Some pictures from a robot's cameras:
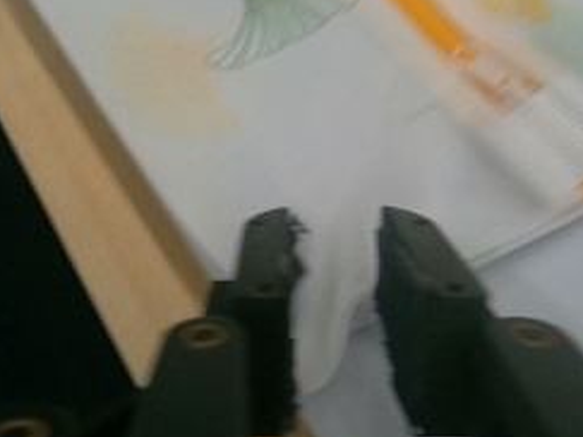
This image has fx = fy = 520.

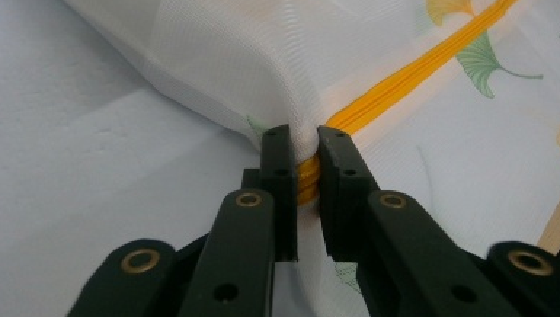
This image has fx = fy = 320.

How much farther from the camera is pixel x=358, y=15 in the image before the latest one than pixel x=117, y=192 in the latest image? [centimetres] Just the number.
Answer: 4.4
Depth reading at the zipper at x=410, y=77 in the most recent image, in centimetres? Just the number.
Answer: 17.7
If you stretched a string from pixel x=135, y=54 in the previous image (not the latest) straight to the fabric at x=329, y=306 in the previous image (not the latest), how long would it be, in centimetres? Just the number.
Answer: 11.2
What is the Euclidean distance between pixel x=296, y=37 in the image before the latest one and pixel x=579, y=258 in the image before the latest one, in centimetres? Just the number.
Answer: 10.1
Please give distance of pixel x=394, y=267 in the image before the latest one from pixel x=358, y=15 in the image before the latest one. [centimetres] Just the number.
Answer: 10.2
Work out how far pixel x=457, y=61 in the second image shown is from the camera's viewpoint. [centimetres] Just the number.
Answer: 19.3
